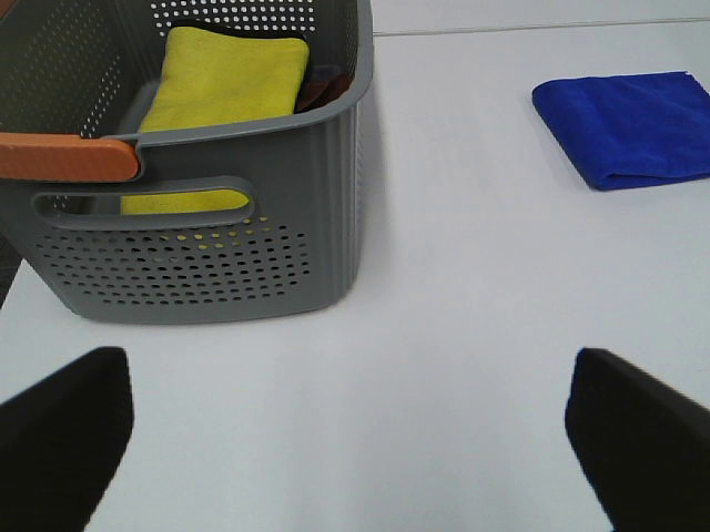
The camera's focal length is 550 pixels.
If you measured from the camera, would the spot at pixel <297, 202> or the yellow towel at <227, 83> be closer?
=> spot at pixel <297, 202>
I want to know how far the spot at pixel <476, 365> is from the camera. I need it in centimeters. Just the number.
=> 36
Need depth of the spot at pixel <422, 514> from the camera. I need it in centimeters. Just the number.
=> 30
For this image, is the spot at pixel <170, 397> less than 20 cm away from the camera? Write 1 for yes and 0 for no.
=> 0
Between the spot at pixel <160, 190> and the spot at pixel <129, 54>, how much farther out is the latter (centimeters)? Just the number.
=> 26
